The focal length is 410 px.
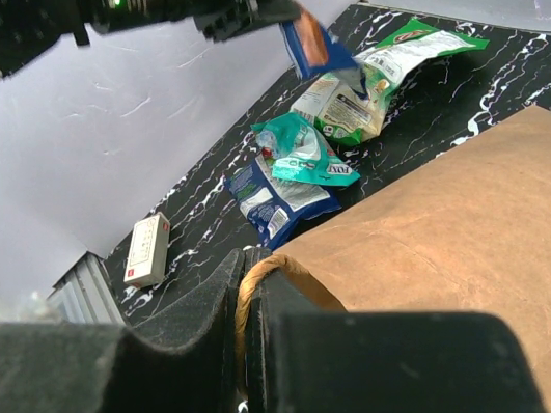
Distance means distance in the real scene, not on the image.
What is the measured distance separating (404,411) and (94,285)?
0.786 m

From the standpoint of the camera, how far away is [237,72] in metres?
0.768

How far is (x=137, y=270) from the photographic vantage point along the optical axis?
2.101 feet

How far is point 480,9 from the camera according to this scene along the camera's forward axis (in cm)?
62.1

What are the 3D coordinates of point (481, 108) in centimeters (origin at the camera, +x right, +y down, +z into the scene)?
(27.2, -12.9, 53.9)

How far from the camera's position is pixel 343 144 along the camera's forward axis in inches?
24.33

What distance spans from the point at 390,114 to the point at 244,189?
245 mm

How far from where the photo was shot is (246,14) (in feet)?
1.154

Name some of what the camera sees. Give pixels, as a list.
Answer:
- bag (456, 247)

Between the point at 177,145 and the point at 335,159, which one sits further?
the point at 177,145

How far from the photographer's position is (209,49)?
71.9 centimetres

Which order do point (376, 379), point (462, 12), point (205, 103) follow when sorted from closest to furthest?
point (376, 379)
point (462, 12)
point (205, 103)

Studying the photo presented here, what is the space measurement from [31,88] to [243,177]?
0.341m

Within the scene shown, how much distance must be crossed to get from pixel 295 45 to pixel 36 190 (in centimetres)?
50.8

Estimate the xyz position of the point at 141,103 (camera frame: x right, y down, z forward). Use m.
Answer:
(-0.230, -0.177, 0.698)

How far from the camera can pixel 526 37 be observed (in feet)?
1.861

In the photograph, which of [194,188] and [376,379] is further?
[194,188]

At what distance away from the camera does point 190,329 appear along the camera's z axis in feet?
0.242
